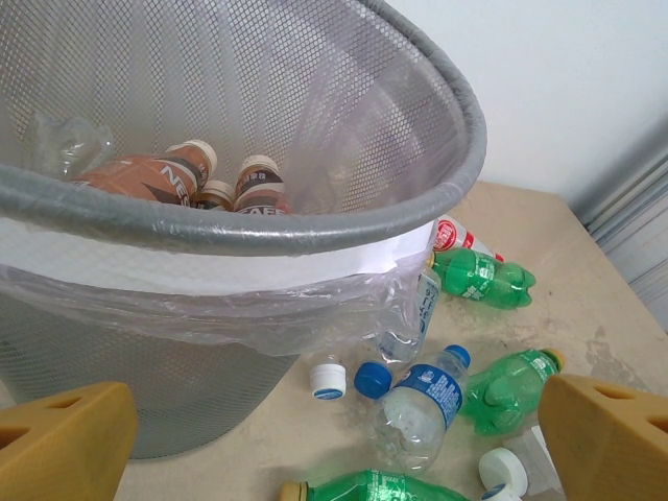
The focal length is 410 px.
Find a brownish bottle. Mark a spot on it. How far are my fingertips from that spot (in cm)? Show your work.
Where the fingertips would meet: at (333, 396), depth ≈ 9.4 cm
Brownish bottle: at (261, 188), depth ≈ 29.1 cm
Forward = object depth - fingertip depth = 29.1 - 9.4 = 19.7 cm
Right of the fingertips ≈ -5.0 cm
Down from the fingertips ≈ -7.7 cm
Distance = √(forward² + right² + down²) = √(19.7² + (-5.0)² + (-7.7)²) = 21.7 cm
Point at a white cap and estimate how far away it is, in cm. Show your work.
Pixel: (328, 376)
Edges: (310, 381), (346, 381)
Apparent size = 346 - 310 = 36 px
True size ≈ 3.0 cm
Distance from the camera = focal length × true size / apparent size = 410 × 3.0 / 36 = 34.2 cm
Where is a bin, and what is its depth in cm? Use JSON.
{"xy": [189, 305], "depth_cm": 11.5}
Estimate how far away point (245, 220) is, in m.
0.091
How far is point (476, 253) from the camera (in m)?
0.504
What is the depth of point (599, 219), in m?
0.832
